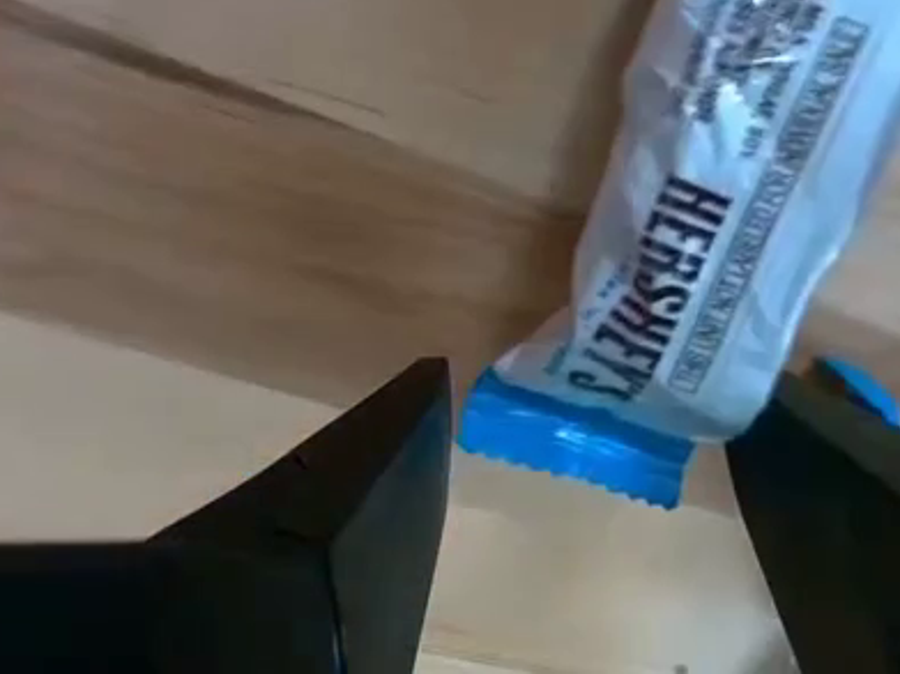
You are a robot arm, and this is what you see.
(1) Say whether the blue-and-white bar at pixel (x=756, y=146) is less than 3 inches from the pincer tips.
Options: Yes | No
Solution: Yes
